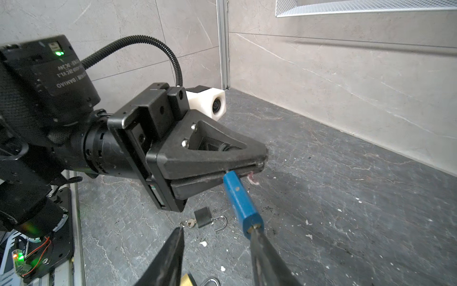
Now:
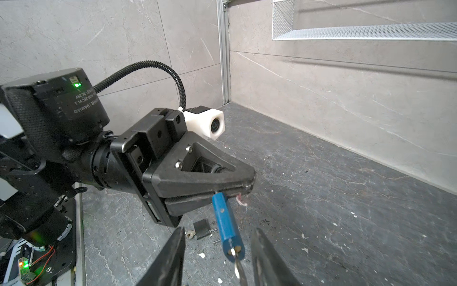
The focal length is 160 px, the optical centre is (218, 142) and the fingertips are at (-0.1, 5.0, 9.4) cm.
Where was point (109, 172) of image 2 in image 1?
[104, 156]
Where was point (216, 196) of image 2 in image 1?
[228, 175]
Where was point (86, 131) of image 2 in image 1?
[74, 110]
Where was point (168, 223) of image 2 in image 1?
[173, 208]
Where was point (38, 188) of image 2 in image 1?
[22, 176]
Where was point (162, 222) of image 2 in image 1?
[166, 207]
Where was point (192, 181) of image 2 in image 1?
[201, 159]
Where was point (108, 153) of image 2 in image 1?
[102, 135]
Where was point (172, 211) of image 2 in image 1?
[178, 194]
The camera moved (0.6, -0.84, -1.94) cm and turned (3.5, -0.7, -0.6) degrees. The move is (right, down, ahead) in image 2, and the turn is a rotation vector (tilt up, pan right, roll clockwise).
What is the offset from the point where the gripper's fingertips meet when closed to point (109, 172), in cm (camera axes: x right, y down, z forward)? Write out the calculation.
Same point in image 1: (104, 156)
Lens distortion: small
Without the rotation = (104, 156) rotated by (-3.5, 0.7, 0.6) degrees = (106, 165)
Parallax in y = 165 - 172 = -7 px, too small to triangulate
Depth ≈ 15.2 cm
Right of the camera ≈ -10.4 cm
Down from the camera ≈ 2.7 cm
From the fingertips = (right, down, depth) - fingertips = (-10.4, 2.7, 15.2) - (-0.1, 5.0, 9.4) = (-10.3, -2.3, 5.8) cm
If I closed now, would that point be between the fingertips? no
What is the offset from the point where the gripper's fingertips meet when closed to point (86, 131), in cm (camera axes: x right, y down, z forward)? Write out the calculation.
Same point in image 1: (74, 110)
Lens distortion: small, but non-square pixels can throw off triangulation
Depth ≈ 15.3 cm
Right of the camera = (x - centre x) · depth / focal length = (86 - 218) · 15.3 / 160 = -12.6 cm
Down from the camera = (y - centre y) · depth / focal length = (131 - 142) · 15.3 / 160 = -1.1 cm
From the fingertips = (right, down, depth) - fingertips = (-12.6, -1.1, 15.3) - (-0.1, 5.0, 9.4) = (-12.5, -6.1, 5.9) cm
If I closed now, would that point be between the fingertips? no
